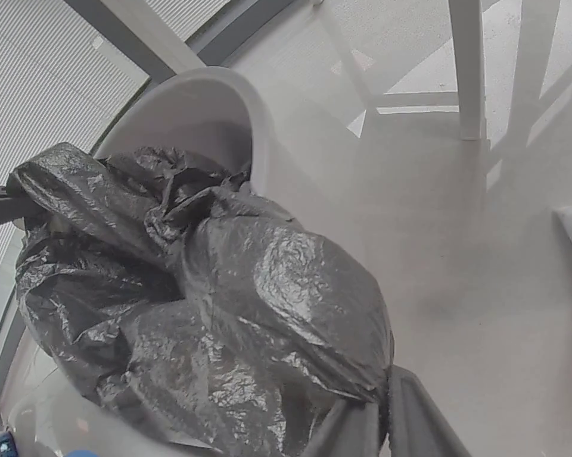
### Judge whether the spot at pixel (519, 160) lies more than 8 inches away from the camera. Write 1 for yes and 0 for no.
1

### Which one is less deep in the scene, the spot at pixel (419, 201) or the spot at pixel (469, 53)?
The spot at pixel (469, 53)

### how far away is the spot at pixel (473, 31) from the camera in this shot
Give it in inches.
About 7.7 inches

### camera to the spot at pixel (469, 37) distance pls
Give it in inches.
About 8.0 inches

### Measure the spot at pixel (524, 259) to the spot at pixel (553, 324), straight line. Give it in inches.
About 3.0 inches

